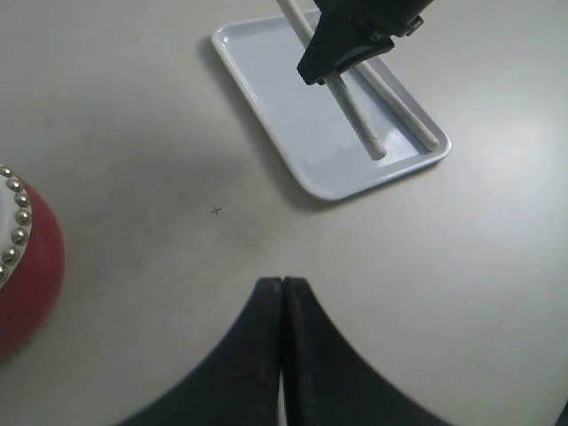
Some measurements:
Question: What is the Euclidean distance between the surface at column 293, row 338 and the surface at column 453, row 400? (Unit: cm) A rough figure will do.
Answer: 32 centimetres

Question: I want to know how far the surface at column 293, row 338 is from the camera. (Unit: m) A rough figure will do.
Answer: 0.09 metres

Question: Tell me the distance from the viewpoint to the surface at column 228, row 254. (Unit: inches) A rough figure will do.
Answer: 15 inches

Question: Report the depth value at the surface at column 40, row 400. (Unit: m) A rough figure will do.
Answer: 0.30 metres

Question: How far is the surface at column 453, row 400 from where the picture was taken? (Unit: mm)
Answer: 350 millimetres

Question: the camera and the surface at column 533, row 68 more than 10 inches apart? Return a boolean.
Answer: true

